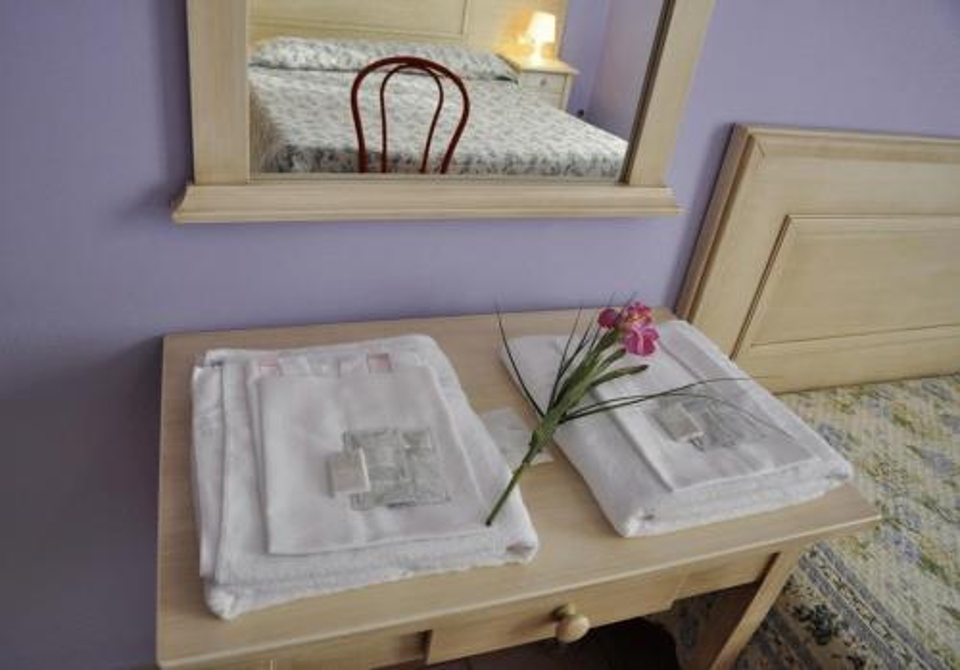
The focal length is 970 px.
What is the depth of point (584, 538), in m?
0.976
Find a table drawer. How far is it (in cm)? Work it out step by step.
Pixel: (542, 615)
Edge pixels: (431, 644), (680, 584)
Span in the image = √((680 − 431)² + (644 − 584)²) = 256 px
Actual span ≈ 26.6 cm
Distance = focal length × actual span / span in the image = 970 × 26.6 / 256 = 100.8 cm
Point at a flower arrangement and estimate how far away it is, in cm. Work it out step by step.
Pixel: (590, 375)
Edge pixels: (486, 519), (651, 319)
Span in the image = √((651 − 486)² + (519 − 319)²) = 259 px
Actual span ≈ 27.3 cm
Distance = focal length × actual span / span in the image = 970 × 27.3 / 259 = 102.2 cm
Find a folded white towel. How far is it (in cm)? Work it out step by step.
Pixel: (344, 567)
Edge pixels: (194, 482), (525, 509)
Span in the image = √((525 − 194)² + (509 − 482)²) = 332 px
Actual span ≈ 30.5 cm
Distance = focal length × actual span / span in the image = 970 × 30.5 / 332 = 89.1 cm
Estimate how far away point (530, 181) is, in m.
1.194
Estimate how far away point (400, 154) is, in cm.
112.3
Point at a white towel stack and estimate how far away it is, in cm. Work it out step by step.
Pixel: (292, 486)
Edge pixels: (196, 471), (507, 478)
Span in the image = √((507 − 196)² + (478 − 471)²) = 311 px
Actual span ≈ 29.7 cm
Distance = focal length × actual span / span in the image = 970 × 29.7 / 311 = 92.6 cm
